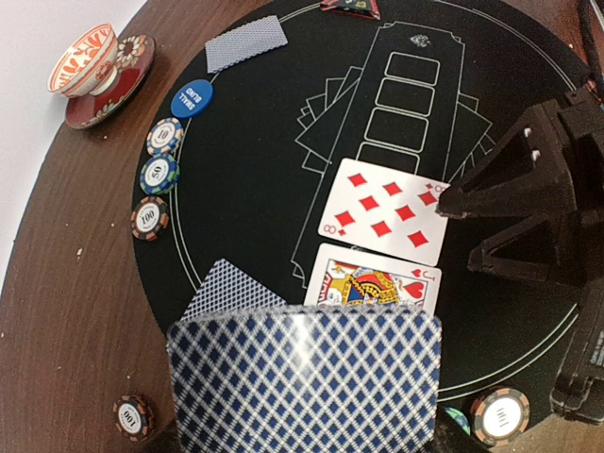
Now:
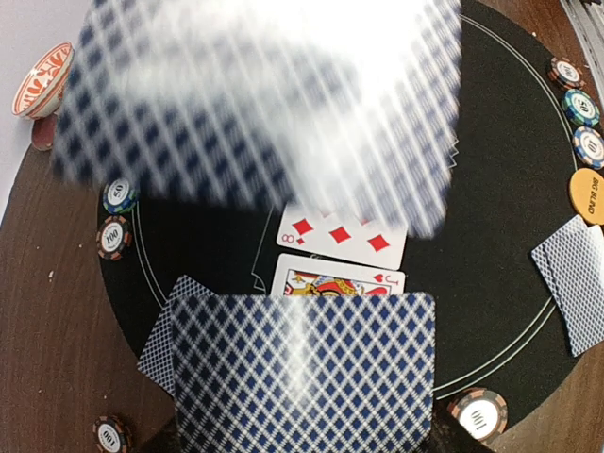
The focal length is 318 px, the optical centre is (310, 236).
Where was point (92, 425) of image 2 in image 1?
[113, 404]
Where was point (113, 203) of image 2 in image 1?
[151, 184]
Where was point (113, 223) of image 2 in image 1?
[150, 203]
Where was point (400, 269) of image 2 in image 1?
[437, 265]
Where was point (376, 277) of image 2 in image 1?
[414, 272]
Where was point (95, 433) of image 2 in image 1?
[115, 413]
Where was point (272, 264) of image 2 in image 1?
[312, 253]
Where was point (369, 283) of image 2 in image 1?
[407, 277]
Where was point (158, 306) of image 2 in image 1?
[192, 288]
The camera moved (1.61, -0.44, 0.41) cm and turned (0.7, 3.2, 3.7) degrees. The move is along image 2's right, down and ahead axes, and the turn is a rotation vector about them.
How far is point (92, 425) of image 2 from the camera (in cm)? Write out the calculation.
In image 1: (113, 404)
Lens distortion: too large to triangulate
Depth by eye ~ 20.5 cm
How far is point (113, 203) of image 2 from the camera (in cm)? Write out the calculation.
In image 1: (151, 184)
Lens distortion: too large to triangulate
Depth by eye ~ 24.3 cm
